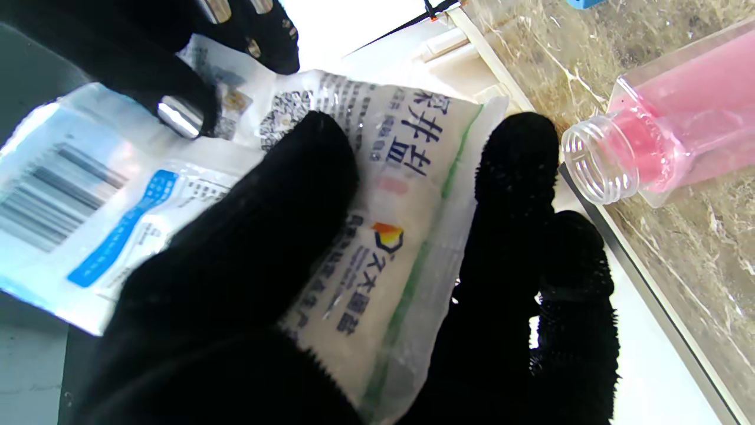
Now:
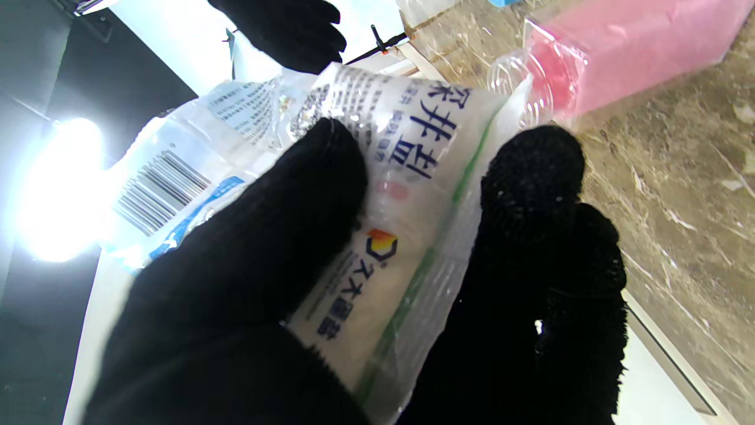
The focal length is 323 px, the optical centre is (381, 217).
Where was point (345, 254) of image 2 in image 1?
moved
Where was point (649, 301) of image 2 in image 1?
[702, 334]
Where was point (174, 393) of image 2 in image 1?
on the gripper
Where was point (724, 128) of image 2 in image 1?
out of view
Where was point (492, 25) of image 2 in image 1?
[563, 17]
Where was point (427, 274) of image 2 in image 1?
moved
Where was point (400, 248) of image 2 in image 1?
moved
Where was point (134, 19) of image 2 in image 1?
out of view
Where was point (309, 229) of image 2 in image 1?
on the gripper
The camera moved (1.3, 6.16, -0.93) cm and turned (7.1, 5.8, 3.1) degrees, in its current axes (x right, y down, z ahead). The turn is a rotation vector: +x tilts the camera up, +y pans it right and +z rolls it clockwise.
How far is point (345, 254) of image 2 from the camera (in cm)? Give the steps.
In image 1: it moved, so can't triangulate
Depth by eye ≈ 7.7 cm
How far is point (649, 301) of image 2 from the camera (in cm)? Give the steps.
In image 1: (702, 334)
Lens distortion: small
Without the rotation = (702, 334) rotated by (-7.1, -5.8, -3.1) degrees = (662, 352)
Shift in y = 352 - 301 = 51 px
Pixels from centre = 352 - 217 = 135 px
Depth = (focal length × move down - pixels from centre × move ahead) / shift = (323 × 6.16 - 135 × (-0.93)) / 51 = (1989.68 - (-125.55)) / 51 = 2115.23 / 51 = 41.5 cm
